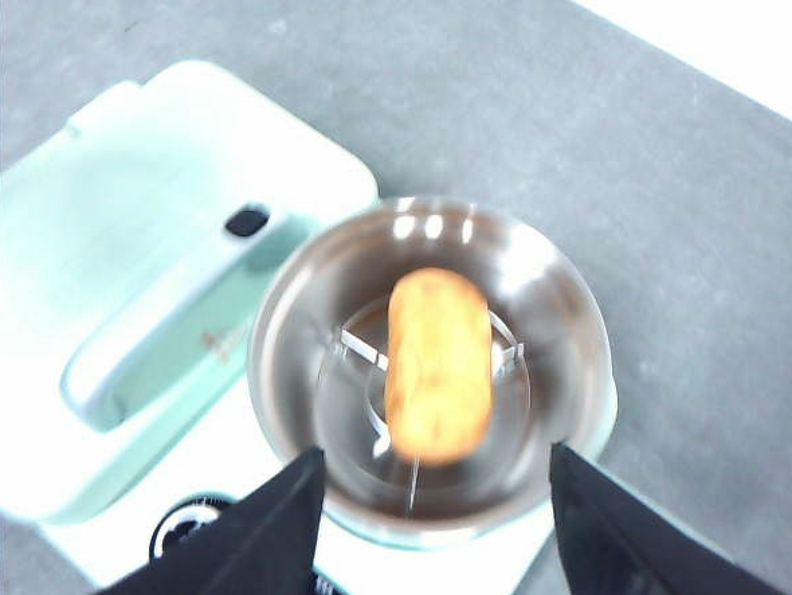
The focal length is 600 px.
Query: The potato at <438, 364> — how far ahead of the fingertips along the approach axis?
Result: 13.1 centimeters.
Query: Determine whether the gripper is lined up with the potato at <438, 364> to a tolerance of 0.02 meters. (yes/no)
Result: No.
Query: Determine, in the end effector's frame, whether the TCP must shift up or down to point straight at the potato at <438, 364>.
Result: Down.
